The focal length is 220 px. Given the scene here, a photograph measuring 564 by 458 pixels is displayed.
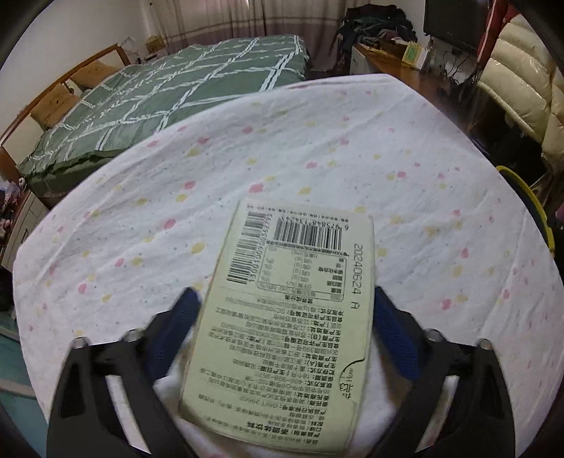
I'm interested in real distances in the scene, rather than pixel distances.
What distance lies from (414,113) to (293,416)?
32.6cm

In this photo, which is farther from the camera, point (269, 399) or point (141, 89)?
point (141, 89)

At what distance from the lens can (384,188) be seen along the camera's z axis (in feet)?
0.51

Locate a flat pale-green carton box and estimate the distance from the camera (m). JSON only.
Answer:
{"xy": [293, 317], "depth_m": 0.085}

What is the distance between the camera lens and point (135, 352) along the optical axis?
5.8cm

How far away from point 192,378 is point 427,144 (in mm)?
289

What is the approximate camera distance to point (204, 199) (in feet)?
0.51

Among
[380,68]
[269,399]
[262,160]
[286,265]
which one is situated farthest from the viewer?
[380,68]

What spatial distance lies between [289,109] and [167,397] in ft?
0.85

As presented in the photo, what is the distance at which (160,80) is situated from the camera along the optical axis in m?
0.92

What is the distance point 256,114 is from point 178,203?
11.4 centimetres

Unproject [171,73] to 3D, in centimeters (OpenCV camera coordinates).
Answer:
(-68.5, -100.6, 97.2)

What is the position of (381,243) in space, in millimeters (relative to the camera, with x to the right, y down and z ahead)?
(68, 8, 133)

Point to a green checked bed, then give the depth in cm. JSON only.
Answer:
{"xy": [176, 91], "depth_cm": 74.2}

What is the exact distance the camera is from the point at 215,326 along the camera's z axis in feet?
0.27

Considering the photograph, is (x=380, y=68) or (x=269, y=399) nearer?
(x=269, y=399)

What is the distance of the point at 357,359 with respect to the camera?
0.242 ft

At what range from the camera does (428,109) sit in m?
0.21

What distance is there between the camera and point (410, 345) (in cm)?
6.4

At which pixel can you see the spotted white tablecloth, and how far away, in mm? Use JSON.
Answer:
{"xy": [317, 141], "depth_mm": 185}
